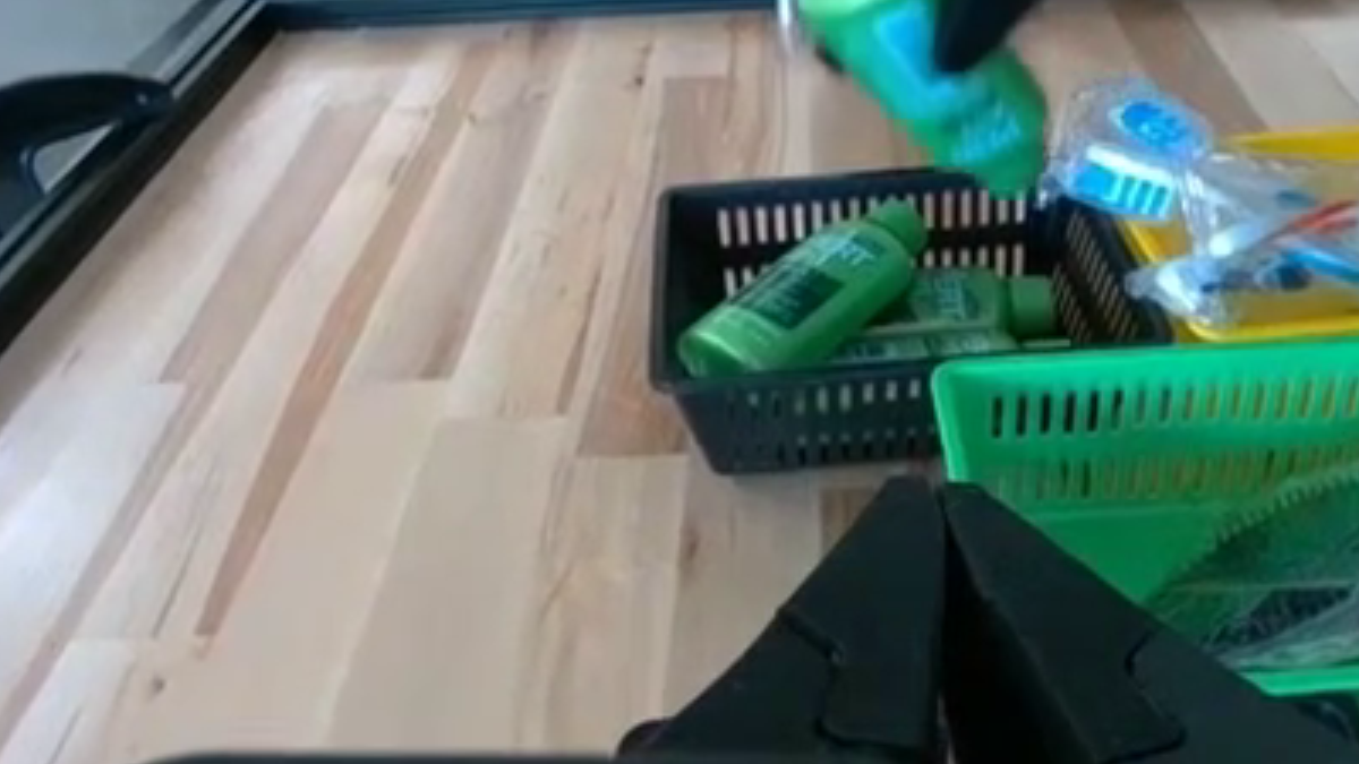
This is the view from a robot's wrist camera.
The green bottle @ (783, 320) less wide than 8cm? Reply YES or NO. YES
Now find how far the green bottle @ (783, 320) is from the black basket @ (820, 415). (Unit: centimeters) 3.2cm
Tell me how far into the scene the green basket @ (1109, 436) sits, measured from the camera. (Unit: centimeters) 33.1cm
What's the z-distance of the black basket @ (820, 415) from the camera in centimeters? 34.6cm
